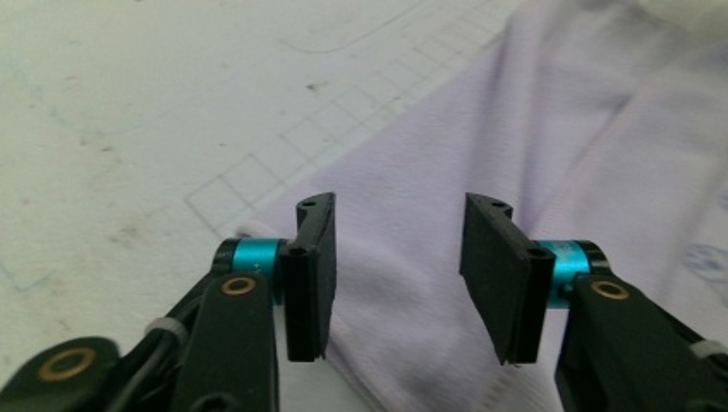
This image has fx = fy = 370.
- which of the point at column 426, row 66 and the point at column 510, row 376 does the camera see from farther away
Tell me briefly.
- The point at column 426, row 66 is farther.
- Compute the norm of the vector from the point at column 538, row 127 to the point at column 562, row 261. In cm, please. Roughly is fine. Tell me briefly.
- About 17 cm apart.
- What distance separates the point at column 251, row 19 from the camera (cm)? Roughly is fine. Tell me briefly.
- It's about 26 cm away.
